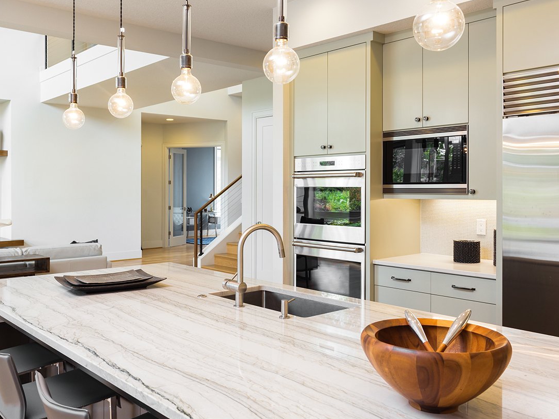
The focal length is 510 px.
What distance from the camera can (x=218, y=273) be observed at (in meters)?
2.98

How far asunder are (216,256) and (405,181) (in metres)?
4.34

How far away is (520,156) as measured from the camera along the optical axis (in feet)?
9.86

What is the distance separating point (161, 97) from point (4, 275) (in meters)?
3.93

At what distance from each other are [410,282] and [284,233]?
1.18m

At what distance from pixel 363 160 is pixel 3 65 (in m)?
6.67

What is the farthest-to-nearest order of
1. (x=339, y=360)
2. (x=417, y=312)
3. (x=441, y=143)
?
(x=441, y=143), (x=417, y=312), (x=339, y=360)

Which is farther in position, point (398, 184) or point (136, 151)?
point (136, 151)

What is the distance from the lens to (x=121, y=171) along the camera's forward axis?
9.41m

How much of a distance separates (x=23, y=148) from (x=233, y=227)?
3.70 metres

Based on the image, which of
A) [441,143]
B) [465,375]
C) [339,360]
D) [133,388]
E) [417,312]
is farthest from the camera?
[441,143]

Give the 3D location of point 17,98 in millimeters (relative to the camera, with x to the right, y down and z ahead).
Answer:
(-4256, -1809, 7915)

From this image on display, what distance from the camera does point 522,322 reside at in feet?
9.94

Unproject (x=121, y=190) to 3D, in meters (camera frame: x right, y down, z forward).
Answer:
(-3.00, -0.37, 9.42)

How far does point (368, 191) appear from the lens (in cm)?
382

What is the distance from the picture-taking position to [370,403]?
3.80 feet

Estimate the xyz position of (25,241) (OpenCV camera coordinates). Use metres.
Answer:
(-4.21, 0.53, 8.08)

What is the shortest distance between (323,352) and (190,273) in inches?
62.4

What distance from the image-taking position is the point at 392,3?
3.58 meters

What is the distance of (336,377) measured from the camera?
1313 millimetres

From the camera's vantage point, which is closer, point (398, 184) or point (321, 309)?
point (321, 309)

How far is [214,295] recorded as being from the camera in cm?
235

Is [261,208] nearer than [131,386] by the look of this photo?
No
